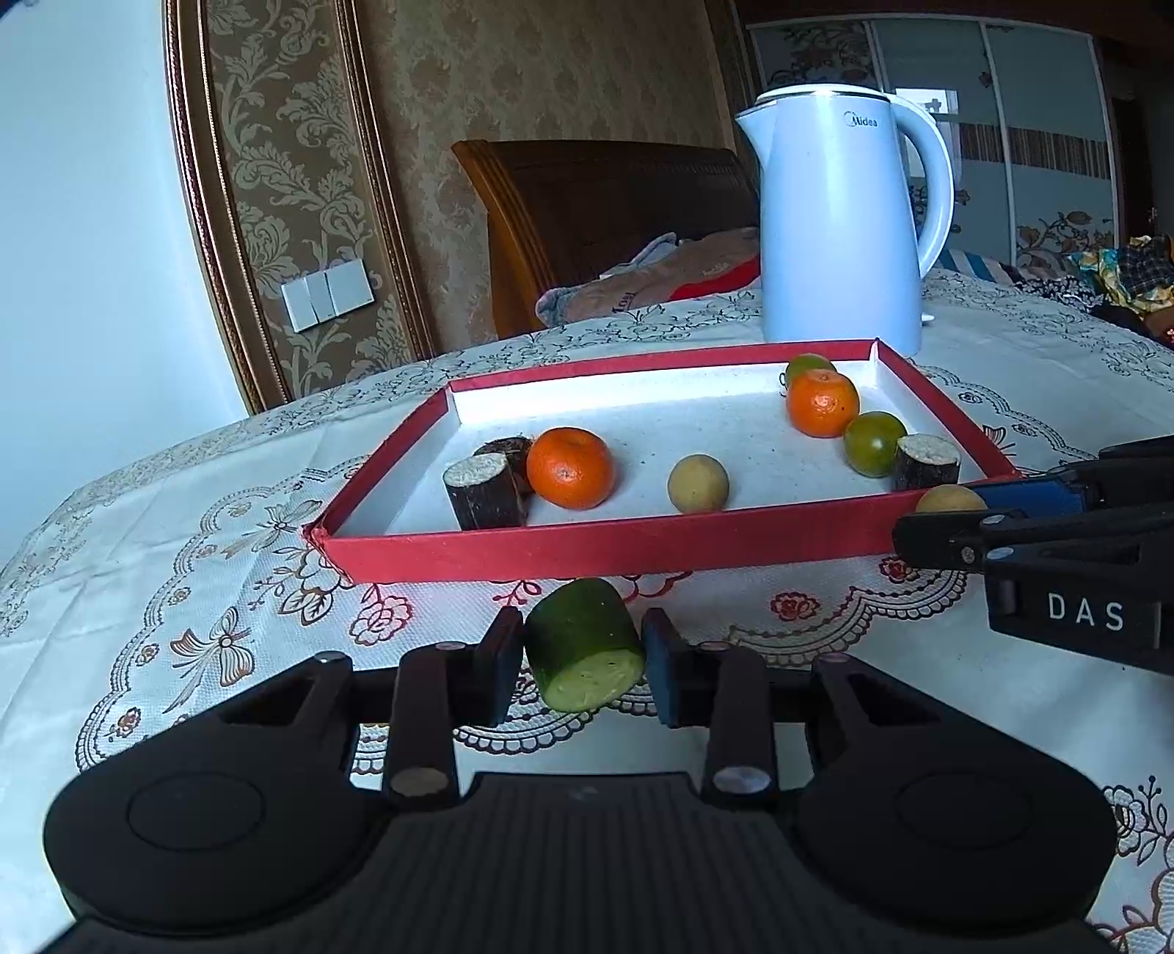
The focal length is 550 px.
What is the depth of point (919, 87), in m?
2.22
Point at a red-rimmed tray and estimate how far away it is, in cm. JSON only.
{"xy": [789, 525], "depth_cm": 20.2}
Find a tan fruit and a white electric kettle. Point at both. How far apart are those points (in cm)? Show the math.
Tan fruit: pixel (698, 481), depth ≈ 24.1 cm
White electric kettle: pixel (845, 260), depth ≈ 37.2 cm
Gap in the image plane ≈ 23.6 cm
Depth gap = 37.2 - 24.1 = 13.1 cm
Total distance = √(gap in the image plane² + depth gap²) = √(23.6² + 13.1²) = 27.0 cm
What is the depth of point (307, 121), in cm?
73.9
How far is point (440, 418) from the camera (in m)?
0.38
